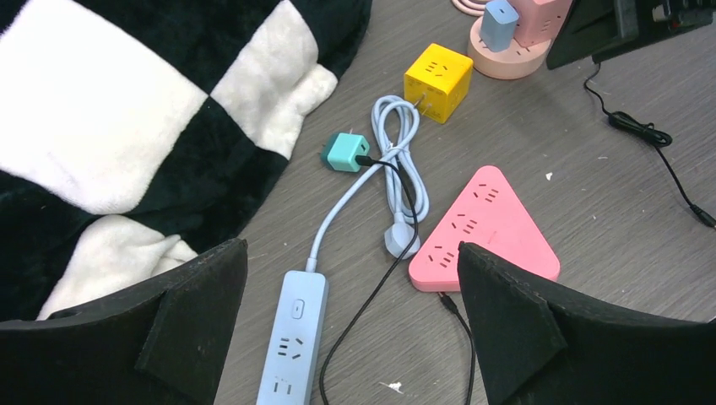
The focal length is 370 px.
(1) Reading the image from its left edge, does the pink triangular power strip come later than the teal adapter?
Solution: yes
(2) If a robot sorting these two by position mixed up its rule and ordered them left-to-right instead of right-to-left, which comes first, the teal adapter or the pink triangular power strip?
Solution: the teal adapter
(3) If someone viewed this photo upside down, would the pink triangular power strip look higher than the teal adapter to them?
Solution: yes
(4) If I tell the robot to shift its gripper rightward in the camera frame, will that help it reach the yellow cube socket?
Solution: yes
